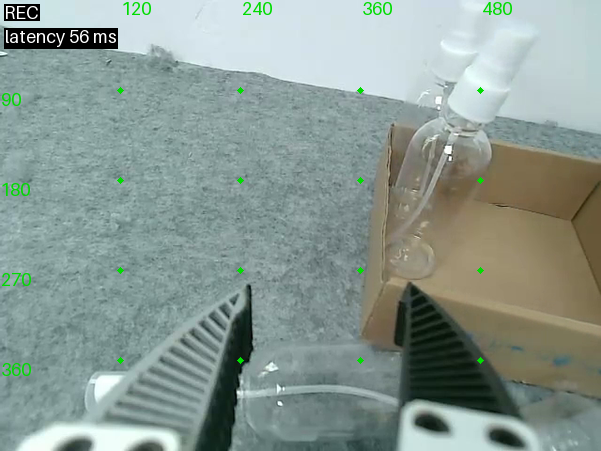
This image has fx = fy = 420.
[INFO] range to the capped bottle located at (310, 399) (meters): 0.206
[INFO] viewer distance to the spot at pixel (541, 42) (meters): 0.395
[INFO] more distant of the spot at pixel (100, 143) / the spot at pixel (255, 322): spot at pixel (100, 143)
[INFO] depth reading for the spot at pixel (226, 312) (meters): 0.111
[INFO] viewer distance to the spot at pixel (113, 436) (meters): 0.069
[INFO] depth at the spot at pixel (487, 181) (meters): 0.321
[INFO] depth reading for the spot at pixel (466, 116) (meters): 0.201
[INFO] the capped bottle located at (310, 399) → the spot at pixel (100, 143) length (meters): 0.262
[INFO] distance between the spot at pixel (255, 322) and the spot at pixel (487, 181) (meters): 0.207
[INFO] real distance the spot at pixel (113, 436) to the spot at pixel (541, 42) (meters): 0.462
